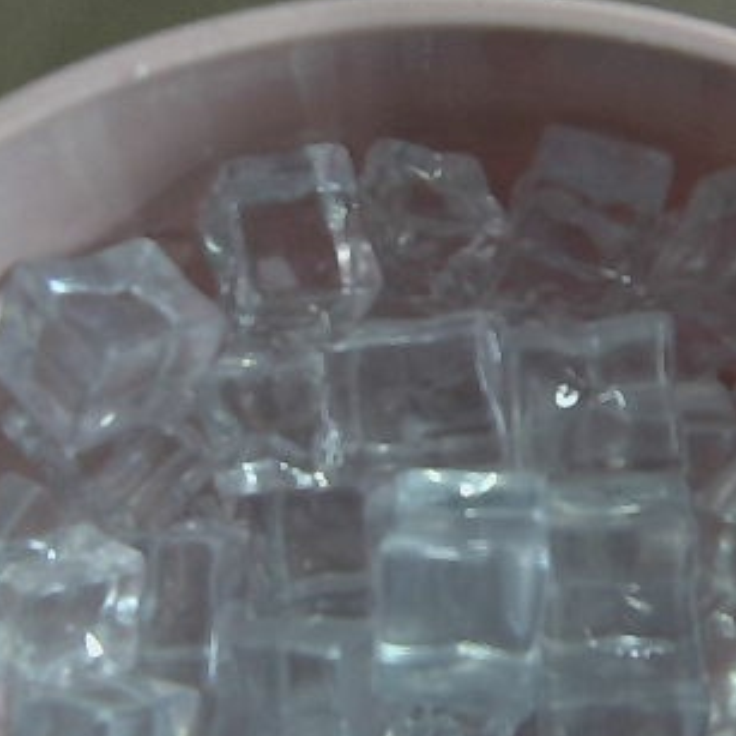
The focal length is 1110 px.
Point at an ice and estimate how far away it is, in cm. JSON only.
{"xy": [99, 339], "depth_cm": 15.3}
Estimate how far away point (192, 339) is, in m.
0.16
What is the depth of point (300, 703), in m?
0.17
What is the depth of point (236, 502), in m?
0.16
